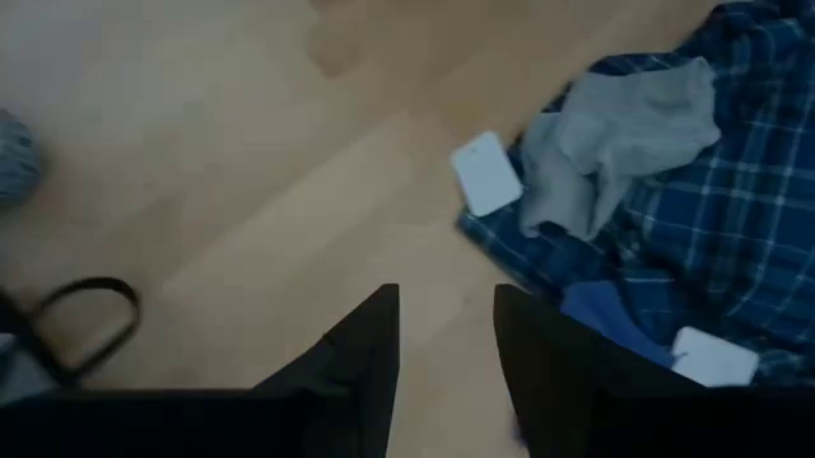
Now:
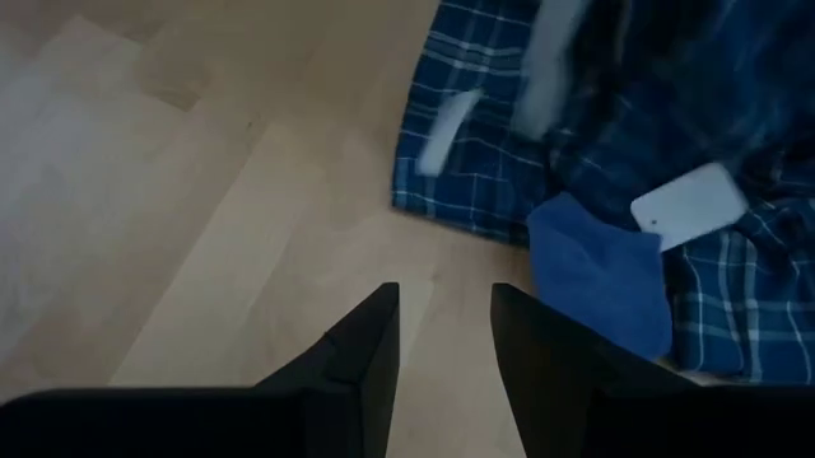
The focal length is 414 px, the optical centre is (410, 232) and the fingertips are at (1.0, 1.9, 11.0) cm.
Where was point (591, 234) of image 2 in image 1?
[613, 321]
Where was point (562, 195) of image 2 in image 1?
[607, 282]
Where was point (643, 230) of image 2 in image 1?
[671, 353]
